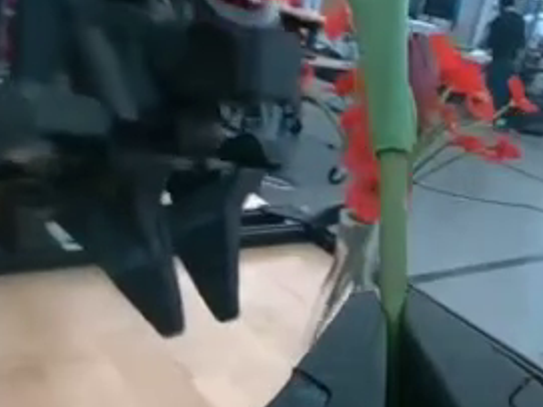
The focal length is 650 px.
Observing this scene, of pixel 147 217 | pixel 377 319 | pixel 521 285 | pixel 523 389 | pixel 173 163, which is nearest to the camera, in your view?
pixel 523 389

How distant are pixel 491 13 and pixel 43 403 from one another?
505.4cm

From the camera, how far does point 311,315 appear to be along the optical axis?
658 millimetres

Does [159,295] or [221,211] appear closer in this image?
[159,295]

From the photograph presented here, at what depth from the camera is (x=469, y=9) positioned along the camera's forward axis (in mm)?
4885

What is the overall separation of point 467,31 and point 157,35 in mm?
5059

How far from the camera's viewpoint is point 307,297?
2.339ft

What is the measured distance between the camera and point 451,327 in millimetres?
87

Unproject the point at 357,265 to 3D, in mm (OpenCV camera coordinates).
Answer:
(74, 53, 544)

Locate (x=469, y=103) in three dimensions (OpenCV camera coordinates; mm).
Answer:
(152, -76, 480)

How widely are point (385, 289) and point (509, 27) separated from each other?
5280 millimetres

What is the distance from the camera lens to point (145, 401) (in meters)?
0.501

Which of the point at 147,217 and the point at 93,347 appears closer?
the point at 147,217

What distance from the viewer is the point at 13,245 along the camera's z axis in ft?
2.088

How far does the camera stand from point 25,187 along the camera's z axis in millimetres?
274

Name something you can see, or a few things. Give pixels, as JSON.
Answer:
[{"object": "stalk", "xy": [373, 101]}]

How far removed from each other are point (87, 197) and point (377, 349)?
21.8cm

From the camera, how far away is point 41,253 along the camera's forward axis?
0.653 m
